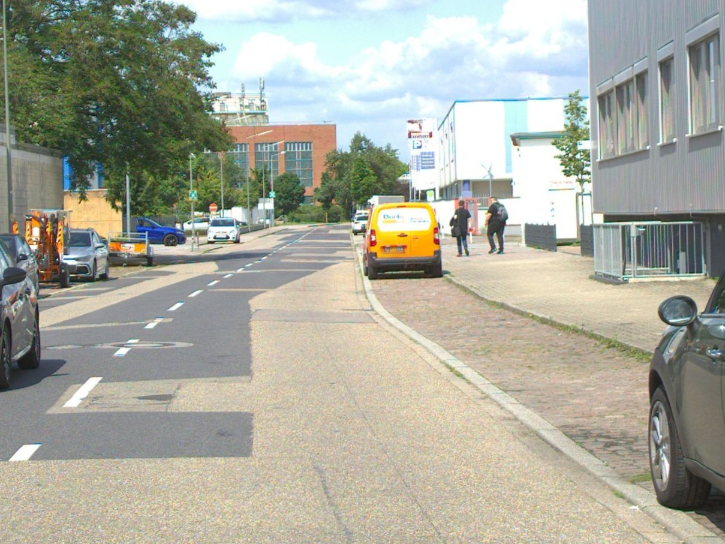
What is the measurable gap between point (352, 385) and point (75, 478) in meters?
7.08

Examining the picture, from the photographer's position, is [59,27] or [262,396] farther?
[59,27]

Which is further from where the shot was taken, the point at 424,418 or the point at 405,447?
the point at 424,418

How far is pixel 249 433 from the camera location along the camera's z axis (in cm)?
1453

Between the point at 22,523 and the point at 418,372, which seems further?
the point at 418,372

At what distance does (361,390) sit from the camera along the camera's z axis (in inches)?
727

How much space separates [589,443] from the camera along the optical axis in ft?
47.1

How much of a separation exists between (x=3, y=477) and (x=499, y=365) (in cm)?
992

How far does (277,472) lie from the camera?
12.2 meters

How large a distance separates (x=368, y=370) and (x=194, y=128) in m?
55.3

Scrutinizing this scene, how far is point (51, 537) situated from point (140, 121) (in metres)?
62.3

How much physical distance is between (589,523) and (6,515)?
9.81ft

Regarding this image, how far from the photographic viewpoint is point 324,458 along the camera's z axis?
1301cm

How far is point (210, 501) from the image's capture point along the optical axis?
11.0 m

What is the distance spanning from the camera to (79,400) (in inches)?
683

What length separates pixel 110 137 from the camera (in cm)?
7209

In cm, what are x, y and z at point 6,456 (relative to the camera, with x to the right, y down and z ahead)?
(-230, 119, 1322)

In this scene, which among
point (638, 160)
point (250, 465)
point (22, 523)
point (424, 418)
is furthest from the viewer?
point (638, 160)

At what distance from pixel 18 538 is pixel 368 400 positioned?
812 centimetres

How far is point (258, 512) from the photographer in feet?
34.8

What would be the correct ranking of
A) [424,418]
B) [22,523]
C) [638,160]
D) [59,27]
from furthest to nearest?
[59,27]
[638,160]
[424,418]
[22,523]

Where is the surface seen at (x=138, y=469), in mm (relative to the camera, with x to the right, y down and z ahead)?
(-1360, 1191, 12445)

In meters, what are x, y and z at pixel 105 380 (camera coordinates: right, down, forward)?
(-2.44, 1.02, 19.42)
